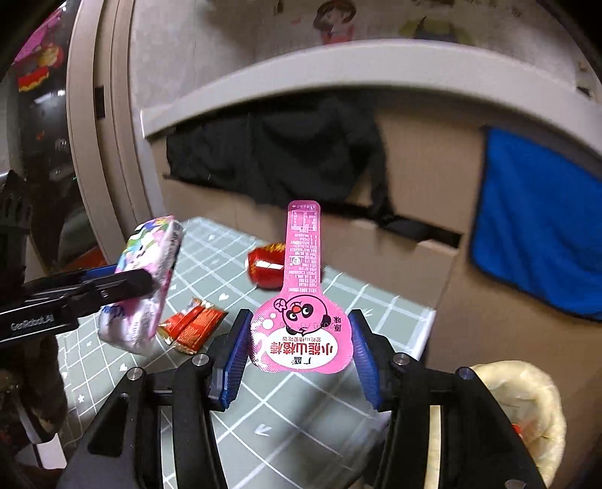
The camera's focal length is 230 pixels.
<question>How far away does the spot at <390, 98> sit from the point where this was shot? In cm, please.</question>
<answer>around 20.1 cm</answer>
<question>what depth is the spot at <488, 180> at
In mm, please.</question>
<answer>around 168 mm</answer>
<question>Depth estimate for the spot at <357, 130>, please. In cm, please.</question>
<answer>around 22.7 cm</answer>
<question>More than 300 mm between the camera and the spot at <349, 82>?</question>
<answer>nope</answer>
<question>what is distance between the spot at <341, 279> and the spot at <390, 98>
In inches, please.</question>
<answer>around 10.4 in</answer>
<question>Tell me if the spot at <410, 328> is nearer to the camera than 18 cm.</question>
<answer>nope</answer>
